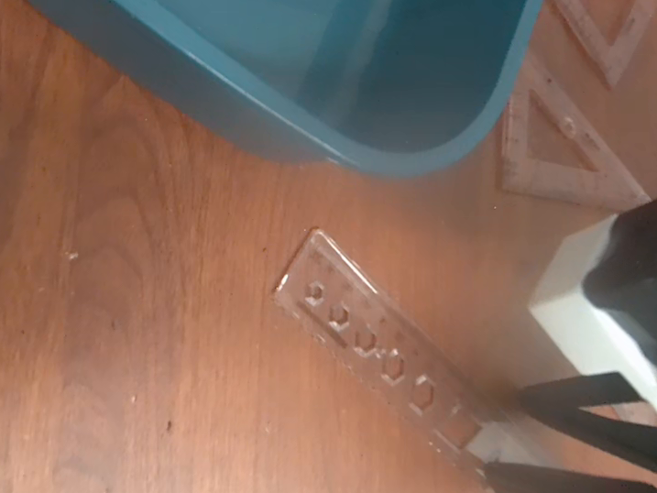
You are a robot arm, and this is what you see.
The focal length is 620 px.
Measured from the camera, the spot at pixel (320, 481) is 22.8 centimetres away.
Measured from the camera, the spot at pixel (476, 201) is 27.1 centimetres away.
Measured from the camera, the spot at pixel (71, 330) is 17.8 centimetres away.
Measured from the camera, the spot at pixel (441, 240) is 26.0 centimetres away.
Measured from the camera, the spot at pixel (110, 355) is 18.5 centimetres away.
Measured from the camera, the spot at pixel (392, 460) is 24.6 centimetres away.
